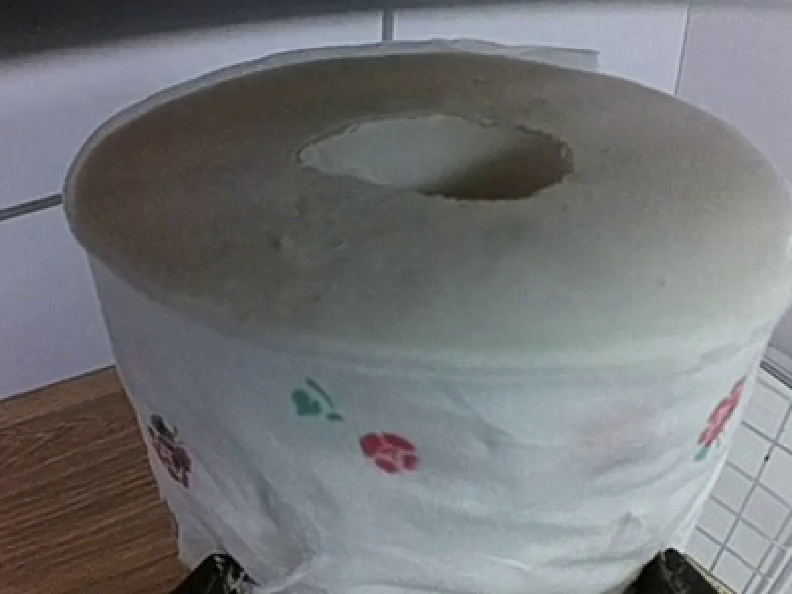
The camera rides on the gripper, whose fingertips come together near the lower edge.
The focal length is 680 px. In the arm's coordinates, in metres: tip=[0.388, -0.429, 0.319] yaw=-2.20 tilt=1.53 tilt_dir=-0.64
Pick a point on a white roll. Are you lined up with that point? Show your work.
White roll: pixel (444, 307)
Where the gripper would land if lowered vertically: (442, 590)
Offset right in the picture ~ -0.004 m
Offset up in the picture ~ -0.001 m
Picture right, in the arm's axes = (cos(yaw), sin(yaw)) = (cos(-2.20), sin(-2.20)) = (-0.589, -0.808)
Picture up, in the arm's axes = (-sin(yaw), cos(yaw)) = (0.808, -0.589)
Move = offset right * picture right + offset up * picture up = -0.004 * (-0.589, -0.808) + (-0.001) * (0.808, -0.589) = (0.002, 0.004) m
New position = tip + move = (0.388, -0.429) + (0.002, 0.004) = (0.390, -0.425) m
Distance to move = sqrt(0.002**2 + 0.004**2) = 0.004 m
Lined up (within 0.02 m)? 0.004 < 0.02, so yes
